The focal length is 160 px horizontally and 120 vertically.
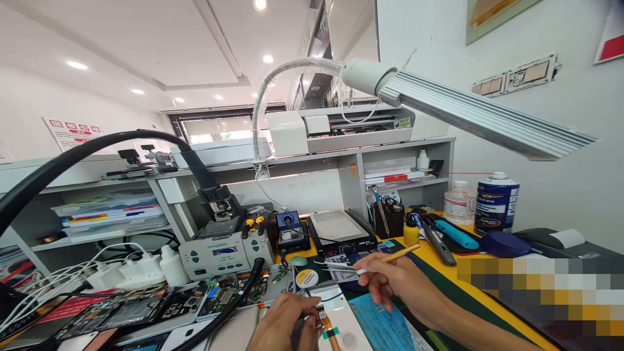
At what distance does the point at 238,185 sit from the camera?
61.2 centimetres

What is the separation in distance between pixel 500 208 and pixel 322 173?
494 mm

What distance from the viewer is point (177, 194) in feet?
1.30

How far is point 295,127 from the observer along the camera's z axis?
1.229 ft

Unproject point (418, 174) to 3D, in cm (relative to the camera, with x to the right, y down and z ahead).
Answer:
(34.5, -0.6, 49.2)

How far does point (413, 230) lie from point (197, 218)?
0.60 meters

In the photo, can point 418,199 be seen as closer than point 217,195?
No

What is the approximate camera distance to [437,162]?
1.759ft

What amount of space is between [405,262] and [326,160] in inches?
18.13

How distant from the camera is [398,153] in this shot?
55.6 centimetres

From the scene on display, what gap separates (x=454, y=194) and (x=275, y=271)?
0.59m

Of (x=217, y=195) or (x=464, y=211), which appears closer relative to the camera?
(x=217, y=195)

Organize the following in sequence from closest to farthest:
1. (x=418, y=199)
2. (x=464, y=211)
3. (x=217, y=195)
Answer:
1. (x=217, y=195)
2. (x=464, y=211)
3. (x=418, y=199)

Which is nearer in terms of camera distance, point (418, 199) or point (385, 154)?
point (385, 154)

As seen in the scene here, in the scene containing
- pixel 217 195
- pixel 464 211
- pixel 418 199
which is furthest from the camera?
pixel 418 199

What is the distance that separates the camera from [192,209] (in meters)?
0.45

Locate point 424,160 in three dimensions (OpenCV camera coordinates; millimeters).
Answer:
(414, -72, 564)

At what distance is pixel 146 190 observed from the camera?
0.42 meters

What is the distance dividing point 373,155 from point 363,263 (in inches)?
16.72

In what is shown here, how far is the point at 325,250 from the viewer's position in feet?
1.30

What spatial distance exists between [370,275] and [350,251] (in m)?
0.14

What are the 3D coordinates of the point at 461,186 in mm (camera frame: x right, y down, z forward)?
(453, 43, 465)

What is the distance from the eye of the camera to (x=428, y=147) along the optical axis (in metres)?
0.56
